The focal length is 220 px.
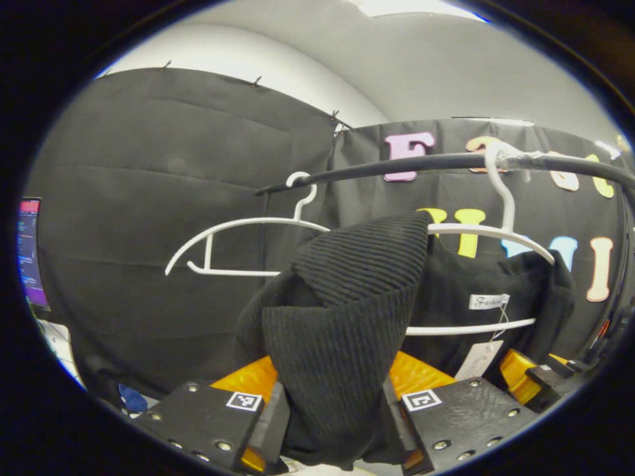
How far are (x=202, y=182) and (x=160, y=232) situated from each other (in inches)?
11.39

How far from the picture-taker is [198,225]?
0.755 m

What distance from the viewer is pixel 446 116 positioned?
1910mm

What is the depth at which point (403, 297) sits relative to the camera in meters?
0.088

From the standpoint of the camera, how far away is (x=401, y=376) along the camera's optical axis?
0.078m

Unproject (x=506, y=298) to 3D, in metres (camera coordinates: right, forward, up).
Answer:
(0.192, 0.142, -0.070)

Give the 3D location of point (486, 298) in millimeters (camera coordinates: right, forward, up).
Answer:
(160, 145, -65)

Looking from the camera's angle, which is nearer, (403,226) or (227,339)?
(403,226)

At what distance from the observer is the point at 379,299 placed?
0.290ft

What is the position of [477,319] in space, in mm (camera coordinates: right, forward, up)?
(151, 144, -88)

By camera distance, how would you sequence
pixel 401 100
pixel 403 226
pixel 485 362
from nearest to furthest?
pixel 403 226
pixel 485 362
pixel 401 100

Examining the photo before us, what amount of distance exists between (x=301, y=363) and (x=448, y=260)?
0.517ft

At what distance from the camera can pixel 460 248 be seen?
2.280 ft

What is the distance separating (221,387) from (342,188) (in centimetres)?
111.3

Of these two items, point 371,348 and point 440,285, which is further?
point 440,285

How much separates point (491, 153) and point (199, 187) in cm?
90.9

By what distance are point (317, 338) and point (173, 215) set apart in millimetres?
836

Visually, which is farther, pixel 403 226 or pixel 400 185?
pixel 400 185

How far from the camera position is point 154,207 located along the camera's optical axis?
2.055 ft

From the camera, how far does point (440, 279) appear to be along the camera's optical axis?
15.6 centimetres

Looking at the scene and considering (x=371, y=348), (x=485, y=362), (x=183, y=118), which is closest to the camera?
(x=371, y=348)

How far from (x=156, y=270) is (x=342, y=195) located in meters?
0.968

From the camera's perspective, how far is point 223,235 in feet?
2.704
